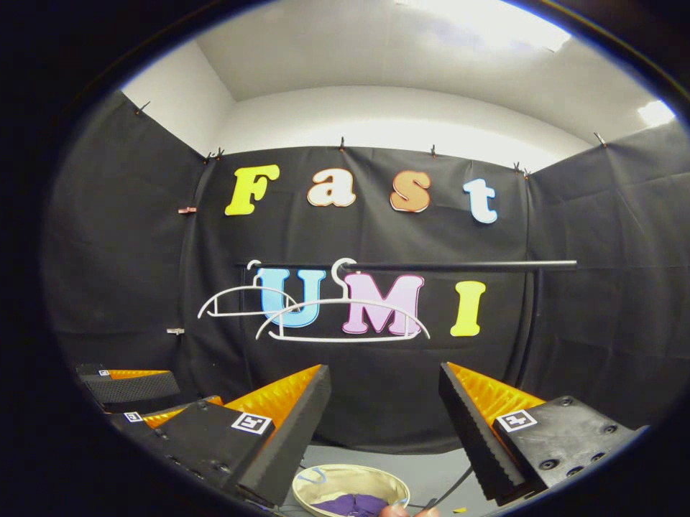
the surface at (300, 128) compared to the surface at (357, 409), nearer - The surface at (357, 409).
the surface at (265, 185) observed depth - 0.956m.
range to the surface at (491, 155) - 0.915m.
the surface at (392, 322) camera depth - 0.801m.
